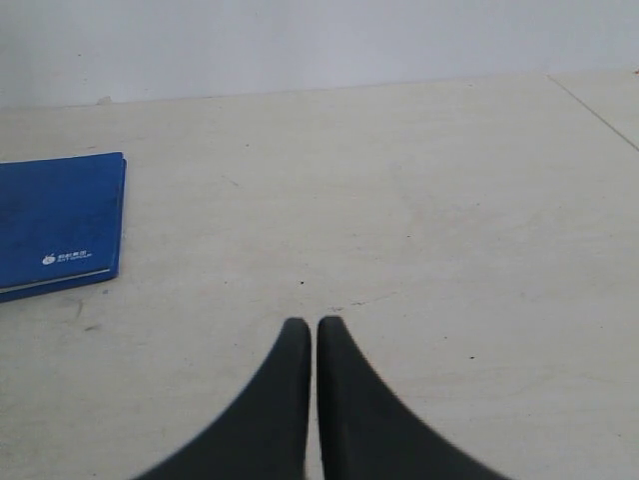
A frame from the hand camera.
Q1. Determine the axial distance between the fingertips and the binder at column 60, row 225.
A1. 0.287 m

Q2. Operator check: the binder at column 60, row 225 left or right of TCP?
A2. left

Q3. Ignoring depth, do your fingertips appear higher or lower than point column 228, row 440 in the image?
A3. higher

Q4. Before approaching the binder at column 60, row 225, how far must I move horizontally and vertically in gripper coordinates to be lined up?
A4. left: 0.211 m, then down: 0.078 m

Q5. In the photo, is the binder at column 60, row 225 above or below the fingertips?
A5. above

